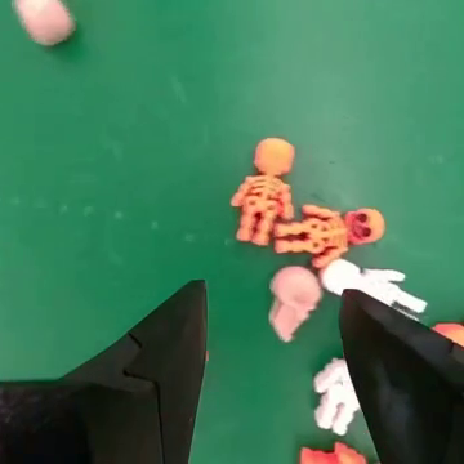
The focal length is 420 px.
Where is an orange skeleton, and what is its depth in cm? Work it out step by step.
Position in the image: (261, 197)
Edge pixels: (262, 141), (262, 245)
Apparent size = 245 - 141 = 104 px
True size ≈ 3.5 cm
Distance from the camera = focal length · true size / apparent size = 420 · 3.5 / 104 = 14.1 cm
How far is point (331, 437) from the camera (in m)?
0.15
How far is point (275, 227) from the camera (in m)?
0.14
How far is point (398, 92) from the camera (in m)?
0.14
